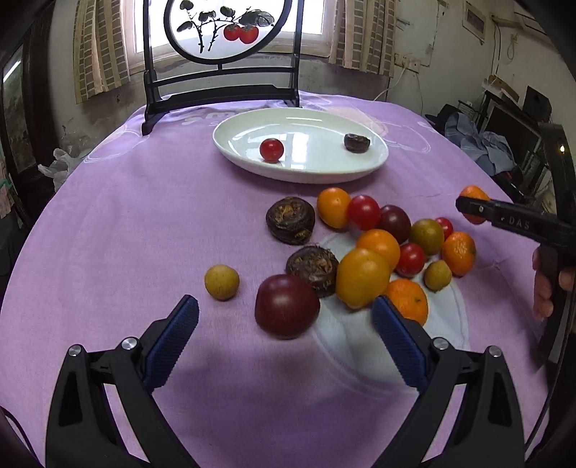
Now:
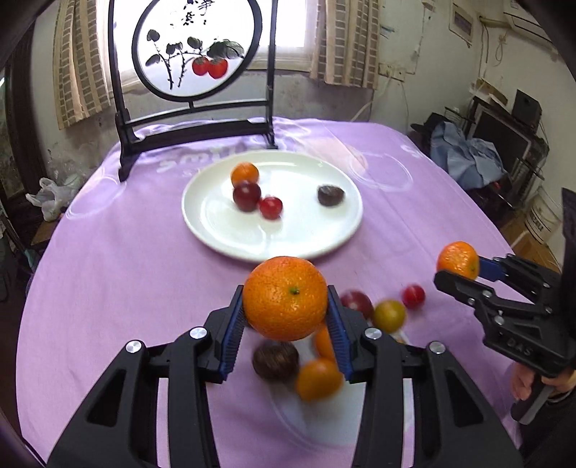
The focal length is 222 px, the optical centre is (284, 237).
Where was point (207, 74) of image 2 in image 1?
[238, 39]
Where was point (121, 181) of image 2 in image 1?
[144, 134]
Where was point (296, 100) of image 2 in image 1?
[314, 84]
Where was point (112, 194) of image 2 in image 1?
[134, 143]
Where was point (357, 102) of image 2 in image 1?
[373, 89]
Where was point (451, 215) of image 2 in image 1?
[469, 178]
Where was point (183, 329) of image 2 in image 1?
[205, 242]
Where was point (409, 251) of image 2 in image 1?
[433, 196]
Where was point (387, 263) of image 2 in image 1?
[415, 202]
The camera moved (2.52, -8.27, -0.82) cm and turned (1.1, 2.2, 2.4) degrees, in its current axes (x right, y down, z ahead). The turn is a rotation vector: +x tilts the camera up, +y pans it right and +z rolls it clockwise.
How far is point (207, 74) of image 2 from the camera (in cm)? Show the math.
In image 1: (238, 39)
Lens distortion: too large to triangulate
Depth by eye ≈ 32.9 cm
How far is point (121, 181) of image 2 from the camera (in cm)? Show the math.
In image 1: (144, 134)
Lens distortion: too large to triangulate
Depth by eye ≈ 37.3 cm
